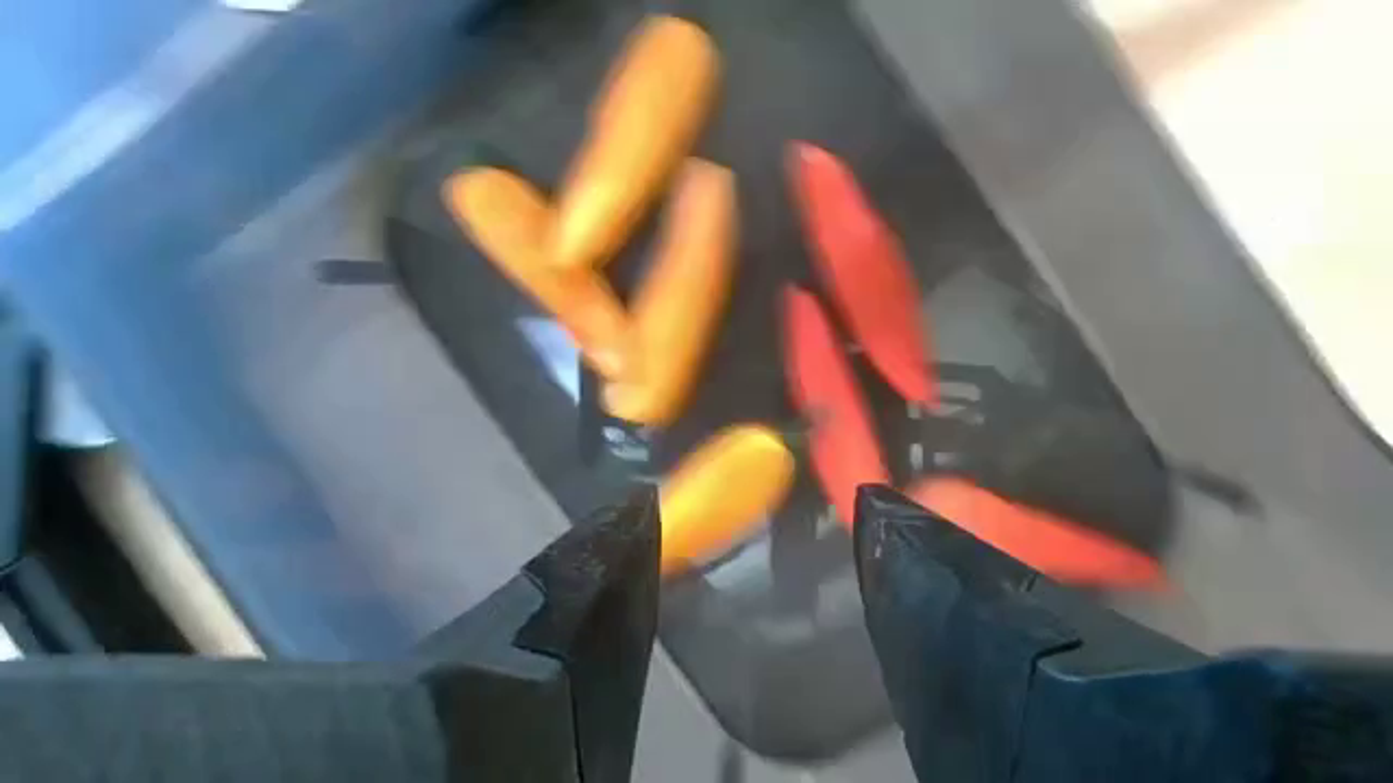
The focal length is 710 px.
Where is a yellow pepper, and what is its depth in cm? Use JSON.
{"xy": [684, 290], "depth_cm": 14.6}
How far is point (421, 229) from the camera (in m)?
0.164
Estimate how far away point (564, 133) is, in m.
0.157
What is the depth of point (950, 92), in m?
0.150
